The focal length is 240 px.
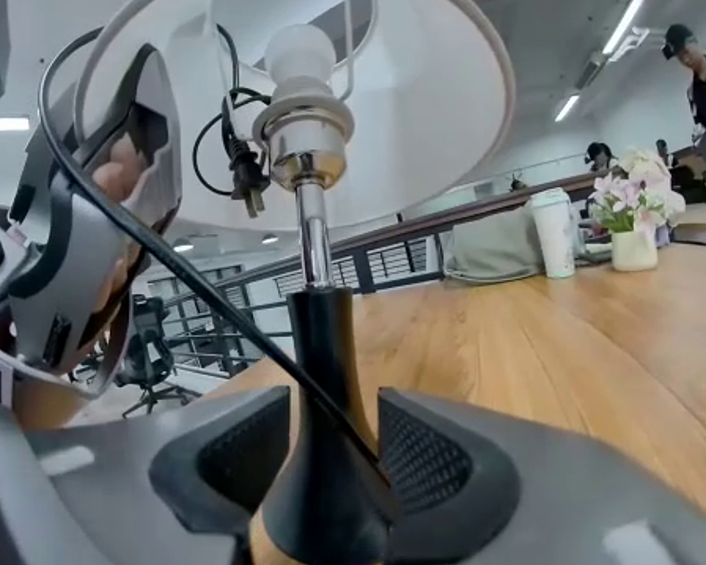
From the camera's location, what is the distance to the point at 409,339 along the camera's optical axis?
1.233 feet

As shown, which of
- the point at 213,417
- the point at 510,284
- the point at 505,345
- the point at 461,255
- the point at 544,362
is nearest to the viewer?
the point at 213,417

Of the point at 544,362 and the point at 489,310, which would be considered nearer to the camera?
the point at 544,362

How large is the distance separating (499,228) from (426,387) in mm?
502

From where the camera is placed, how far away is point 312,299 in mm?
105

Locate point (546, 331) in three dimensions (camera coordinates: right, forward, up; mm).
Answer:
(246, 259, -63)

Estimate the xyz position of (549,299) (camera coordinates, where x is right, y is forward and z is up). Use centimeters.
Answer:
(33.6, 34.9, -3.2)

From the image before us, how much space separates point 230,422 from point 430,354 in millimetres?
279

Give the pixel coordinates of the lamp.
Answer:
(307,184)

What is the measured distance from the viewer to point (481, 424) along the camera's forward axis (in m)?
0.07

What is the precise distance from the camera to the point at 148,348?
57.41 inches

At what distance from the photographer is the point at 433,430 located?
0.07m

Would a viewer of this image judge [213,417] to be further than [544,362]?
No

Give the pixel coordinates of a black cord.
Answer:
(189,276)

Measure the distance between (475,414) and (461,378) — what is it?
0.584 feet

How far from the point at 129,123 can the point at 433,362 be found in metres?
0.33

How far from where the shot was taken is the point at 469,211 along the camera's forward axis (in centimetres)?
73.0

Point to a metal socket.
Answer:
(307, 131)

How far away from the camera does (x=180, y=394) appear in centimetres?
174.8

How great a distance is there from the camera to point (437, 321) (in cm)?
41.6
